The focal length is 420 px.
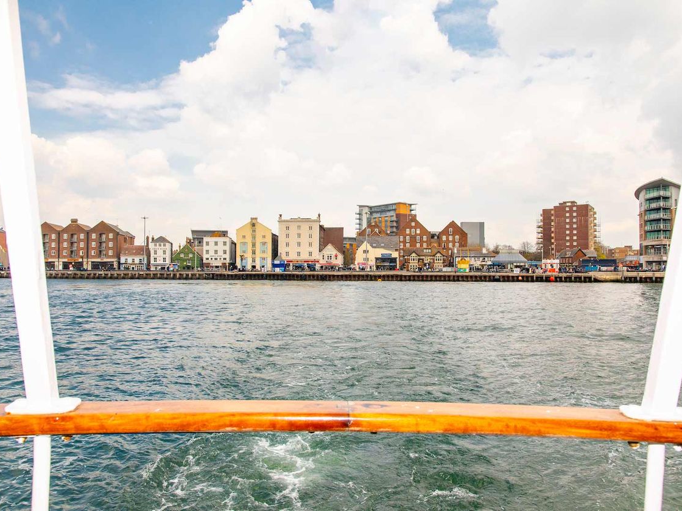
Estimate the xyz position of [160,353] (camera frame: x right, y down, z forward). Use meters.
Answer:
(-5.82, 3.16, 13.34)

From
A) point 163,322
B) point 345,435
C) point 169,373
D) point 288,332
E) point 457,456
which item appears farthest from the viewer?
point 163,322

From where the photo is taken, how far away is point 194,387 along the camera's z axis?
9475 millimetres

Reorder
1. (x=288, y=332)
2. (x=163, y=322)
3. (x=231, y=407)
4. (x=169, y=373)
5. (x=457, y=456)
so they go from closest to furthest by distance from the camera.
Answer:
(x=231, y=407), (x=457, y=456), (x=169, y=373), (x=288, y=332), (x=163, y=322)

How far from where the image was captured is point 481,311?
26518mm

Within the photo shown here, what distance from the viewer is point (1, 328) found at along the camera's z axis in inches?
736

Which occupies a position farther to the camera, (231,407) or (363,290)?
(363,290)

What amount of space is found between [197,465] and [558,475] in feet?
16.3

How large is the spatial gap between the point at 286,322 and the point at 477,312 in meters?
12.1

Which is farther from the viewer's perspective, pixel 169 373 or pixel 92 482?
pixel 169 373

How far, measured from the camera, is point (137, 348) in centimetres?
1417

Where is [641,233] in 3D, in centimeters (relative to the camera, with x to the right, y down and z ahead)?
(5358, -391, 7468)

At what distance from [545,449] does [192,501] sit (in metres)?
5.12

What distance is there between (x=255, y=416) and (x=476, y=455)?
547 cm

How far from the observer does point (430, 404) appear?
2.01 metres

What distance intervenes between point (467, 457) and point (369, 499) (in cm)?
197

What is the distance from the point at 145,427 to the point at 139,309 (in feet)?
91.7

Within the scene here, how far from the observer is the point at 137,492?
5220 millimetres

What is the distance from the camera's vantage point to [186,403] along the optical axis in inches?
79.1

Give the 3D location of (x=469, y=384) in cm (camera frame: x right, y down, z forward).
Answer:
(302, 303, 978)

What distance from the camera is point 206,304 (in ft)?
98.5

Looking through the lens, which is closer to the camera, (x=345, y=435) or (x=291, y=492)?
(x=291, y=492)

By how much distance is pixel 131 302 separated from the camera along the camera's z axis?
32.3 meters
